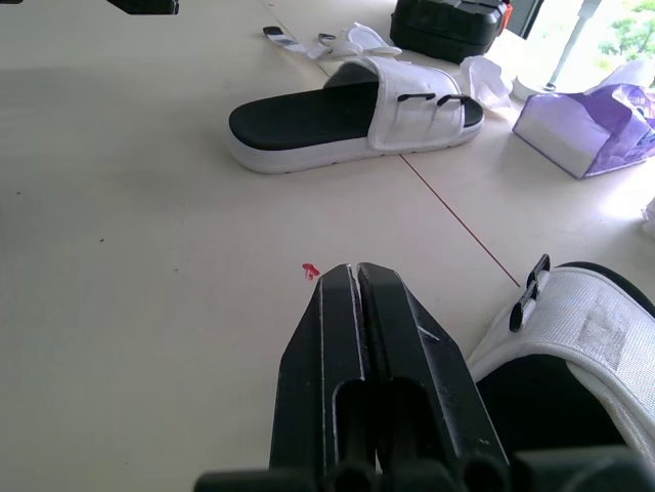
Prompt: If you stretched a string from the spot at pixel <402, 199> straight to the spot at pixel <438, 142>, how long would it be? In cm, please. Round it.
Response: I get 9 cm.

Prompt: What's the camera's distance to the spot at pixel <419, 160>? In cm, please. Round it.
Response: It's about 38 cm away.

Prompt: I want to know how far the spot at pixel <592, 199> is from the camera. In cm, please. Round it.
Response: I'd say 39 cm.

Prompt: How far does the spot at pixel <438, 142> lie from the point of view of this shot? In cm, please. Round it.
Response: Depth: 39 cm.

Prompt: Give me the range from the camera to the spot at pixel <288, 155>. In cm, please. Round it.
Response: Looks like 33 cm.

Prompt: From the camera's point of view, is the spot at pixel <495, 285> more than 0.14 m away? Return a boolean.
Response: true

